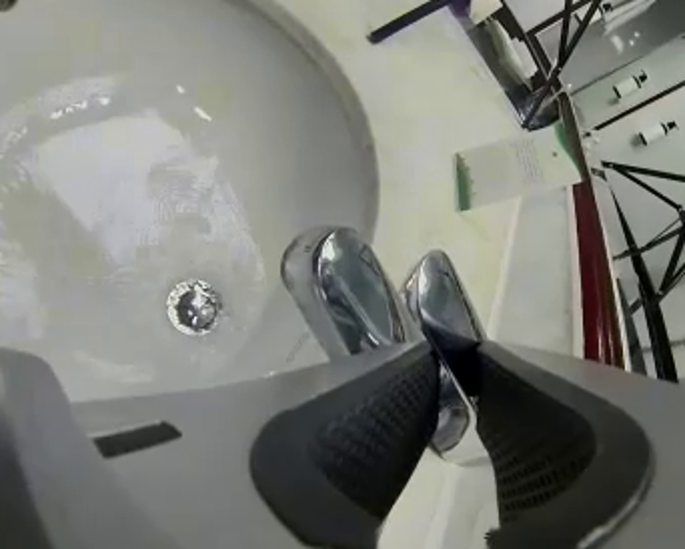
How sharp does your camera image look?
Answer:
Somewhat soft and blurry.
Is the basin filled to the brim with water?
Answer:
No, it isn't.
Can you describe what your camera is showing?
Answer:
Dark gripper fingers are at a chrome faucet beside a white sink with a round metal drain, with a small green-and-white packet on the counter and a mirror off to the right.
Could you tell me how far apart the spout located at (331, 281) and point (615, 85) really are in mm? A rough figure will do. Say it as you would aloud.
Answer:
one thousand four hundred forty-two millimetres
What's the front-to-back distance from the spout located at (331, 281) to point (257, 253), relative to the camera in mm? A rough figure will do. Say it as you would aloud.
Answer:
two hundred forty-two millimetres
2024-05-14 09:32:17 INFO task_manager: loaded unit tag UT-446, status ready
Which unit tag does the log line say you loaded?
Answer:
The log line says the unit tag is UT-446.
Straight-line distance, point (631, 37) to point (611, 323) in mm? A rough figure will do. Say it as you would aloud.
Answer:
one thousand three hundred twenty millimetres
